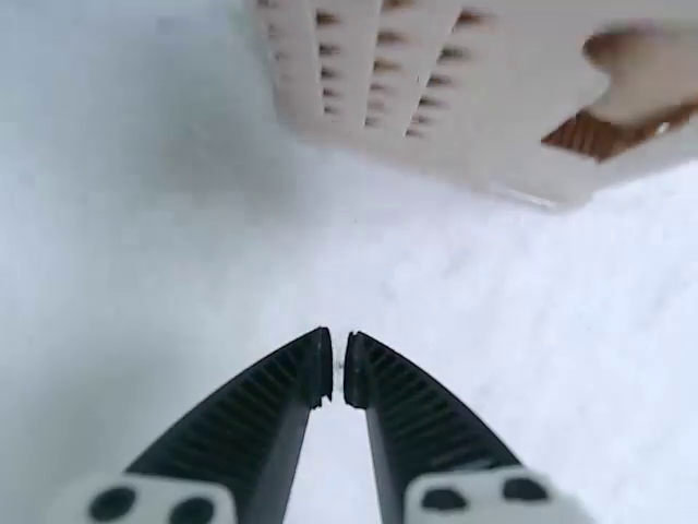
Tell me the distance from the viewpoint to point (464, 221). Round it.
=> 22 centimetres.
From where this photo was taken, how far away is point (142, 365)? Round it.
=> 22 centimetres.
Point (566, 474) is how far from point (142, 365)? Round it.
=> 19 centimetres.
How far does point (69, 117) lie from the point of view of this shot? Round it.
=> 22 centimetres.
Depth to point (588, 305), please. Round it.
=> 22 centimetres.
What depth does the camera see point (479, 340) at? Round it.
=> 22 centimetres.
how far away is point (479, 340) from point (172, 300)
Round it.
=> 14 centimetres.
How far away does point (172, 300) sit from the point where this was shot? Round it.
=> 22 centimetres.
